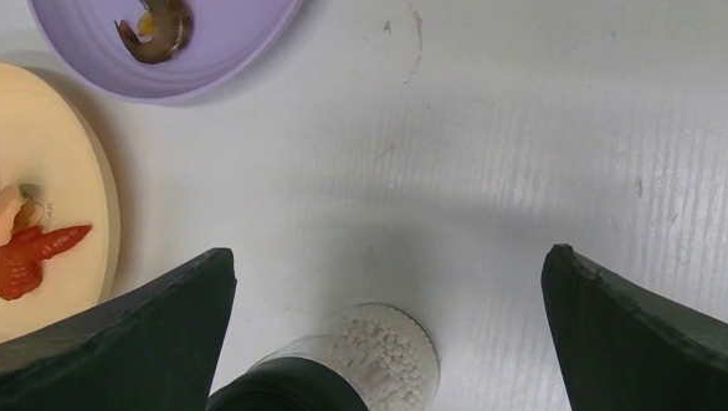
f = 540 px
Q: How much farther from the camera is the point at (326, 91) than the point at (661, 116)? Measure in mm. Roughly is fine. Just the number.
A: 58
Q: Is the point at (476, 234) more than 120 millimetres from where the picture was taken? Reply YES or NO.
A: YES.
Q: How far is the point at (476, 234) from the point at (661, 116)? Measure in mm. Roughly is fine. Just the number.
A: 97
